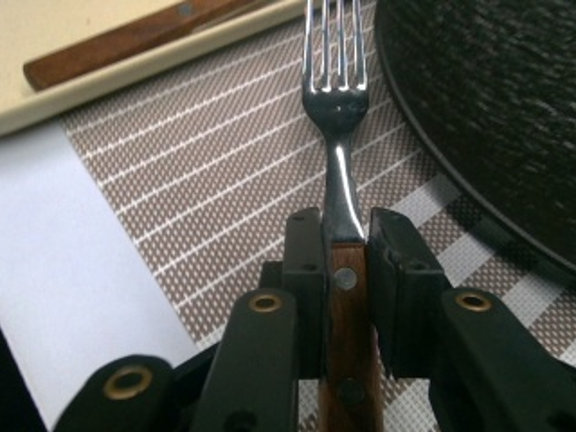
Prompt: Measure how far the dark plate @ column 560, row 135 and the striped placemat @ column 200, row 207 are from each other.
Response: 13.7 cm

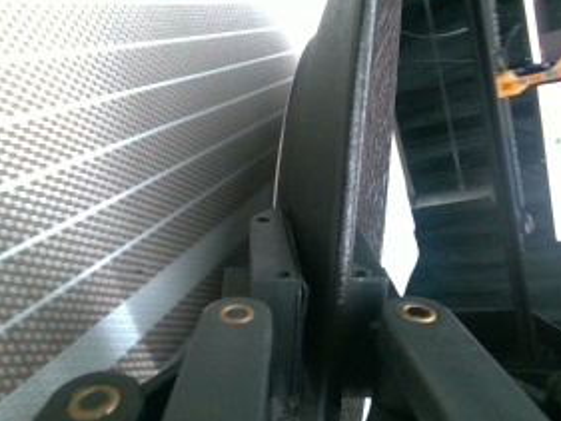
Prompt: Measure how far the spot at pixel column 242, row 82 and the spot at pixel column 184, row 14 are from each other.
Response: 3.8 cm

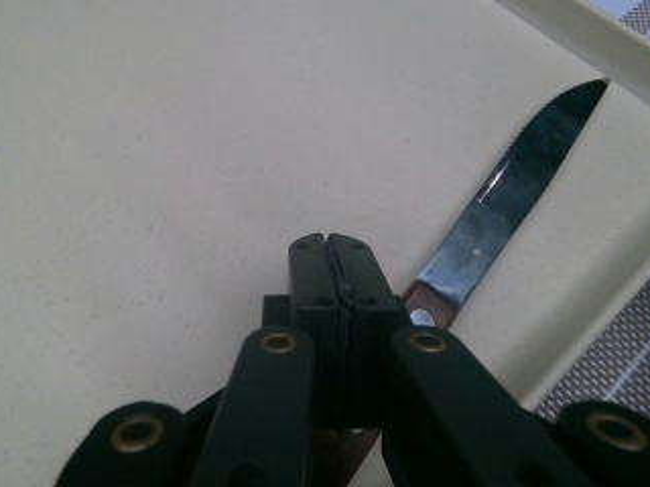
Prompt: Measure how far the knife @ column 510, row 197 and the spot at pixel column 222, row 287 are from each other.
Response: 8.5 cm

